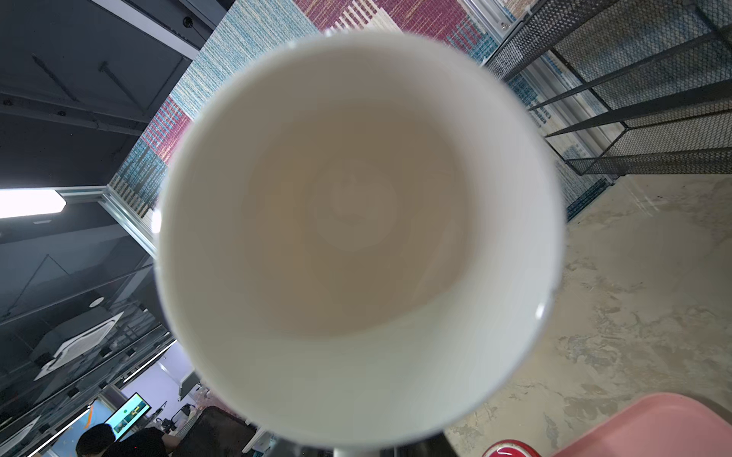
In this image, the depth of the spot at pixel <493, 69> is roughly 20.3 inches.
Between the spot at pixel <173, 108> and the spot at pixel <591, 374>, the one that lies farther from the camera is the spot at pixel <173, 108>.
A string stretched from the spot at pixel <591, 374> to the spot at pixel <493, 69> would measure 20.2 inches.
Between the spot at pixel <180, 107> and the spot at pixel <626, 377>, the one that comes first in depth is the spot at pixel <626, 377>.
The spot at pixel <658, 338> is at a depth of 12.4 inches.
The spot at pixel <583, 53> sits 19.5 inches from the camera.
